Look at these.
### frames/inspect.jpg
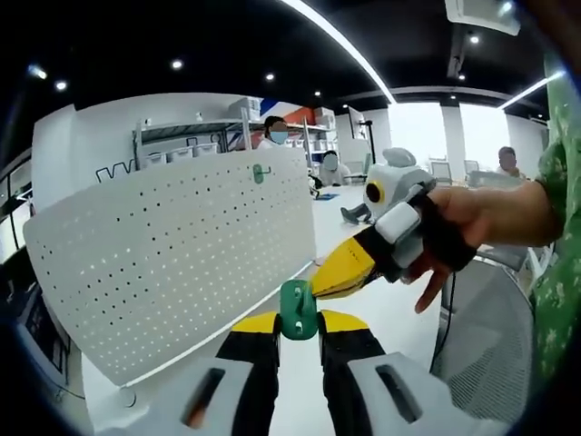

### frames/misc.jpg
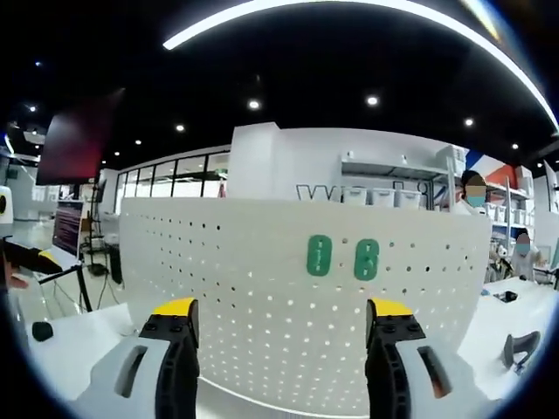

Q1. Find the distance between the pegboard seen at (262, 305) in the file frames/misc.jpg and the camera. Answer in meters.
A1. 0.209 m.

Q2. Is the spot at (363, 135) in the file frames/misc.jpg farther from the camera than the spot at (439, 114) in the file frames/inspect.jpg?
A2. No.

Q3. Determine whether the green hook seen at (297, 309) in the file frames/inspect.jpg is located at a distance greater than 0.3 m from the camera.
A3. No.

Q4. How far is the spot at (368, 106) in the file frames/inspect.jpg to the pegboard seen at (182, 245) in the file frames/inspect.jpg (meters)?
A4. 6.144 m.

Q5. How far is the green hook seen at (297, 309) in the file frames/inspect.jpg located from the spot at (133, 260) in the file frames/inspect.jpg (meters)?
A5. 0.291 m.

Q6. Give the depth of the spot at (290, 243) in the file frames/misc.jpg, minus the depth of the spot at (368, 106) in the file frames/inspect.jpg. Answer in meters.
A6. -4.521 m.

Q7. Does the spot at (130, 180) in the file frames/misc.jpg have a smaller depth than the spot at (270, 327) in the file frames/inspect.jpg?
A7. No.

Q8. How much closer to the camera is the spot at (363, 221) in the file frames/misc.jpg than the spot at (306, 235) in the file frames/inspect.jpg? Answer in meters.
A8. 0.416 m.

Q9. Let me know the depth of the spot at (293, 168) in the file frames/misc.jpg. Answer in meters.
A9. 2.729 m.

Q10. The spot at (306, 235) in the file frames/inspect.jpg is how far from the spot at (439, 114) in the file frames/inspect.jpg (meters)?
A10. 5.521 m.

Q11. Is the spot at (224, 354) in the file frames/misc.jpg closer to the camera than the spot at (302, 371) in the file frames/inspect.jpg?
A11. Yes.

